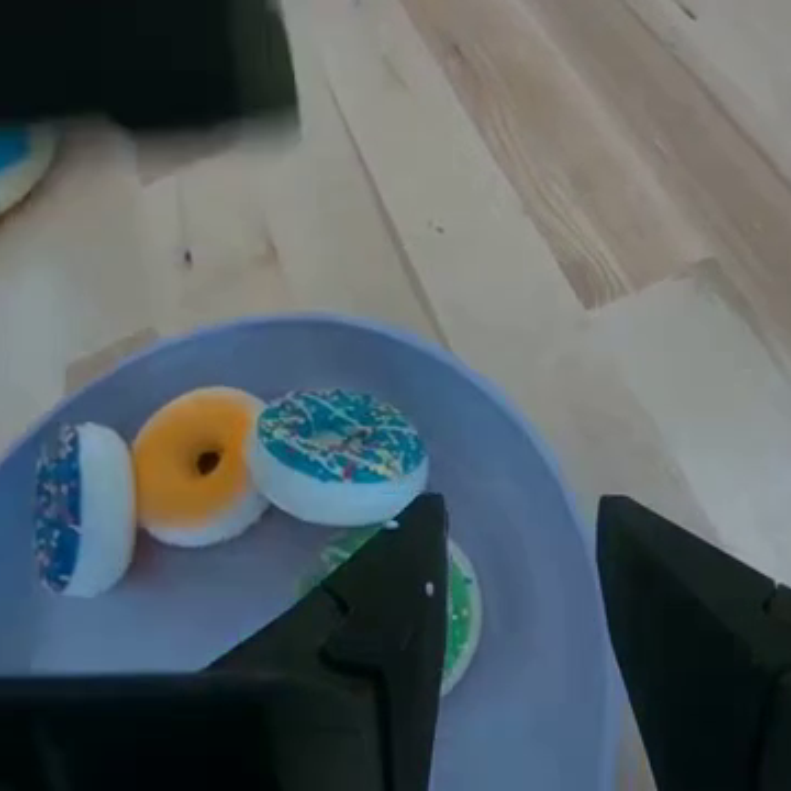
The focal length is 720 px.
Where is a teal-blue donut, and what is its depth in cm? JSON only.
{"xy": [337, 449], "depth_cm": 18.3}
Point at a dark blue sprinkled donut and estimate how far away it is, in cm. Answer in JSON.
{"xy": [60, 510], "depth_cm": 19.1}
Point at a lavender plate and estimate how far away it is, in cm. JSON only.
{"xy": [497, 484], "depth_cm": 19.2}
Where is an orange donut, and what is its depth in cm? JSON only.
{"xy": [201, 464], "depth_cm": 21.2}
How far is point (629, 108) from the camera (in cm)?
25.8
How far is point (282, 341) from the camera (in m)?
0.22
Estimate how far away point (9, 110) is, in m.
0.09
